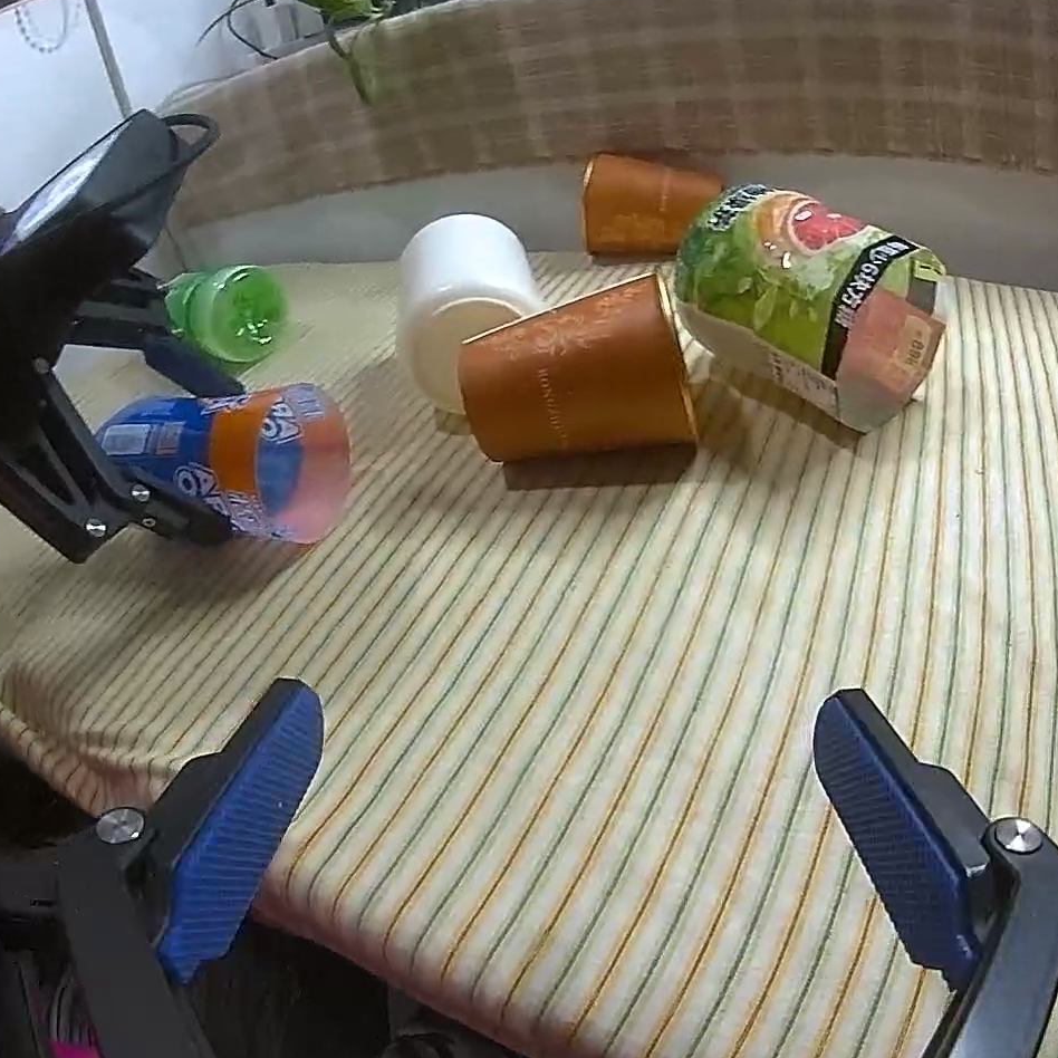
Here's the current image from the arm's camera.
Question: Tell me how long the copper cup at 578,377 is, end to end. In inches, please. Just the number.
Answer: 3.3

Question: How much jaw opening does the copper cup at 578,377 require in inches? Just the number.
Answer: 2.2

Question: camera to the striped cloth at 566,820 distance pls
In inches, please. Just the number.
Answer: 6.7

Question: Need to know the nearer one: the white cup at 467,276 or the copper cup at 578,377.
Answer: copper cup

